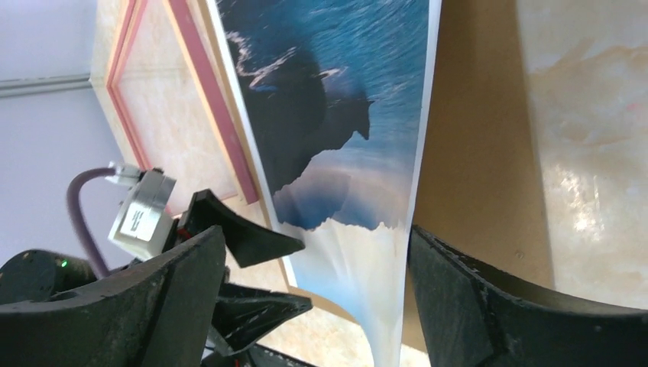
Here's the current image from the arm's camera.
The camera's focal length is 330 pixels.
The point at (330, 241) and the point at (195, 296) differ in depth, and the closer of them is the point at (195, 296).
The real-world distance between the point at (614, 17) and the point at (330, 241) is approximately 26cm.
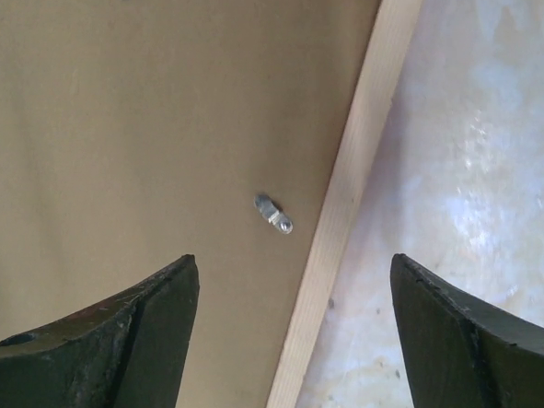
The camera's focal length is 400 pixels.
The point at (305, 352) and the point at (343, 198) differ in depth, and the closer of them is the point at (343, 198).
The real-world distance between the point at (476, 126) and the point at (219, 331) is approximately 18cm.
